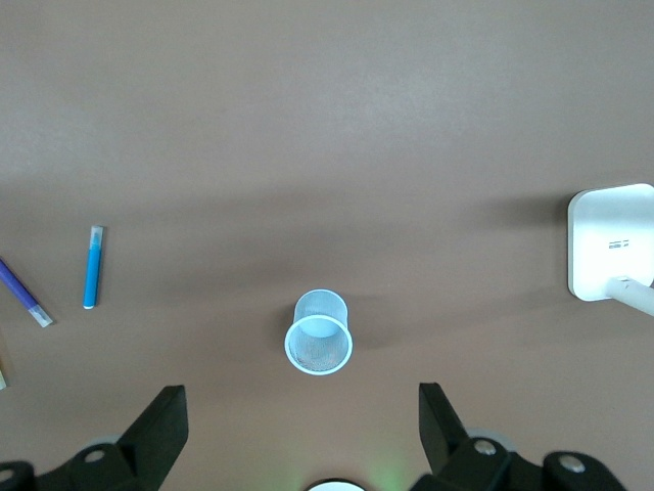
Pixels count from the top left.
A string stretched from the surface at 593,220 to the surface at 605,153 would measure 9.4 cm.
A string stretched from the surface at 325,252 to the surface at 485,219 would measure 24.1 cm.
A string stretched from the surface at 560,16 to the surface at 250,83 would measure 41.5 cm.
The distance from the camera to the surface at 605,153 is 55.3 cm.
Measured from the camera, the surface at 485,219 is 57.9 cm away.
